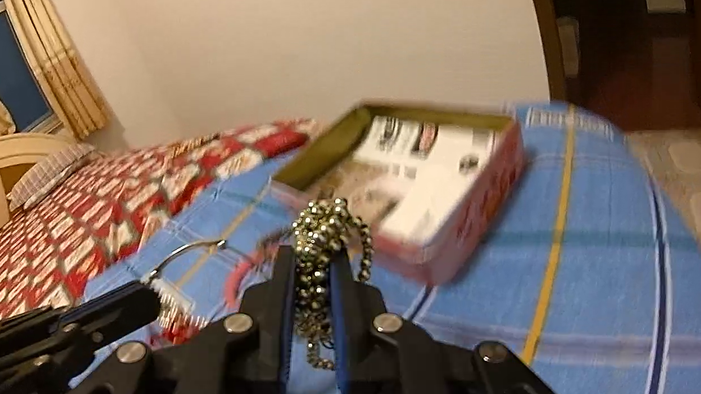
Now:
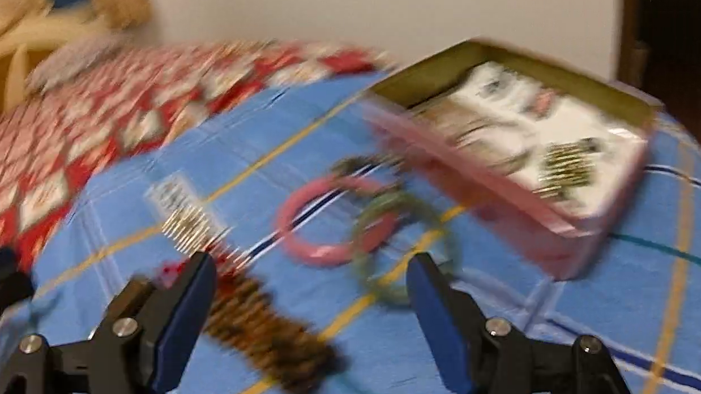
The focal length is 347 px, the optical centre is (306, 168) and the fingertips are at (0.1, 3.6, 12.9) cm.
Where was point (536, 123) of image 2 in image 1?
[418, 160]
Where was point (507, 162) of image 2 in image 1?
[390, 204]
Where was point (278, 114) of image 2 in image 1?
[223, 204]
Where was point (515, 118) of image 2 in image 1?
[401, 161]
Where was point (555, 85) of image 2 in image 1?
[431, 121]
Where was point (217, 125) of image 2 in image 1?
[178, 223]
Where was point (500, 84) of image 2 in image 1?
[388, 134]
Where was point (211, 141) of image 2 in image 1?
[175, 237]
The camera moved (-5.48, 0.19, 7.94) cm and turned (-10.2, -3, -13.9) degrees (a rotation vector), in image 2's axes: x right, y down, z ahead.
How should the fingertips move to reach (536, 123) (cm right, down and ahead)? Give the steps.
In image 1: (418, 160)
Lens distortion: too large to triangulate
Estimated depth ≈ 24.0 cm
Right of the camera ≈ 19.1 cm
Down from the camera ≈ -3.8 cm
Offset = (right, down, depth) - fingertips = (19.1, -3.8, 24.0) - (0.1, 3.6, 12.9) = (19.0, -7.4, 11.1) cm
Is that point where the fingertips would close? no
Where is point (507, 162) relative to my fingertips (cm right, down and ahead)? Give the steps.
In image 1: (390, 204)
Lens distortion: too large to triangulate
Estimated depth ≈ 22.0 cm
Right of the camera ≈ 14.5 cm
Down from the camera ≈ -0.4 cm
Offset = (right, down, depth) - fingertips = (14.5, -0.4, 22.0) - (0.1, 3.6, 12.9) = (14.4, -4.0, 9.1) cm
Is that point where the fingertips would close? no
